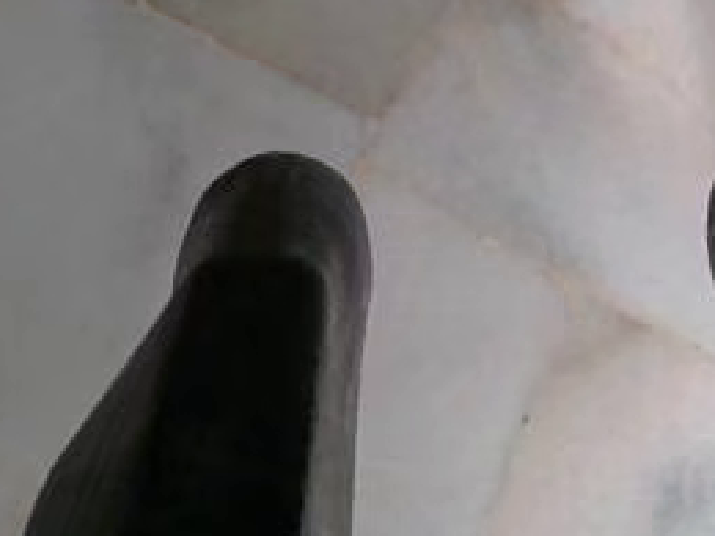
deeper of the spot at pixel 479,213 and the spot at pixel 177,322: The spot at pixel 479,213.
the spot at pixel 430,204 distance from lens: 27.0 in.
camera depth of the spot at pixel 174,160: 27.1 in.
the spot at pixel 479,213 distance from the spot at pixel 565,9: 5.8 in.
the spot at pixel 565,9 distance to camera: 27.8 in.
